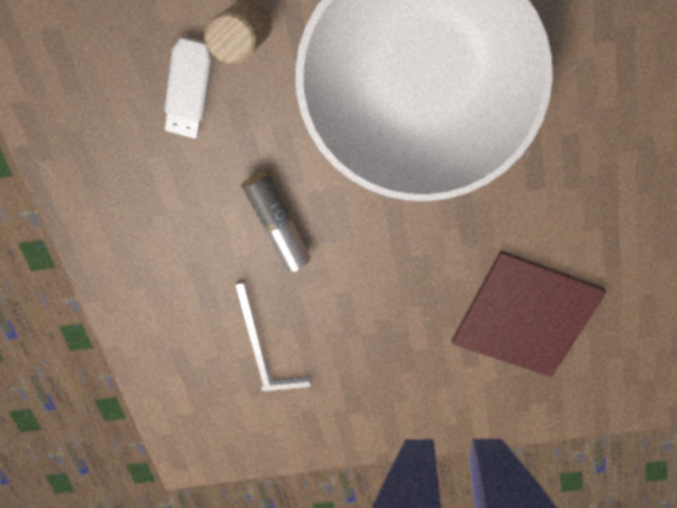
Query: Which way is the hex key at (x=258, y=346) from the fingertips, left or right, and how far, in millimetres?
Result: left by 83 millimetres
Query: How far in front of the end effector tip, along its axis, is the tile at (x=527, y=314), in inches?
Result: 7.8 inches
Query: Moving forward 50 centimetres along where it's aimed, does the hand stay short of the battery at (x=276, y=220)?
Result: nope
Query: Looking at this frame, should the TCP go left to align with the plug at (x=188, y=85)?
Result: yep
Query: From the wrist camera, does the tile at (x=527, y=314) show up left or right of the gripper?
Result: right
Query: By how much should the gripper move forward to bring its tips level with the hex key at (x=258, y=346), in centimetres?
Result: 19.9 centimetres
